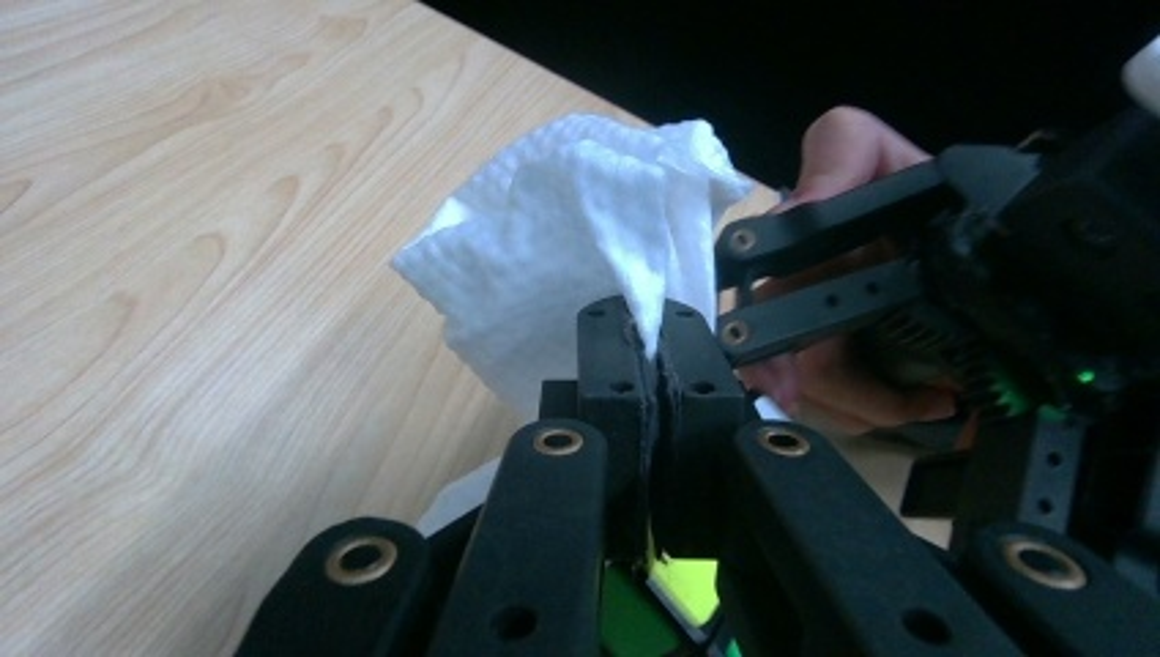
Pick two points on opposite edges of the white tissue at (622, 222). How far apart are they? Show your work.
Real span: about 7.1 cm
Edge pixels: (449, 344), (723, 153)
Span in pixels = sqrt((723 - 449)^2 + (344 - 153)^2) = 334 px
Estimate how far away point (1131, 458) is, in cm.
12.2
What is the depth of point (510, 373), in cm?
13.2
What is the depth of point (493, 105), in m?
0.373
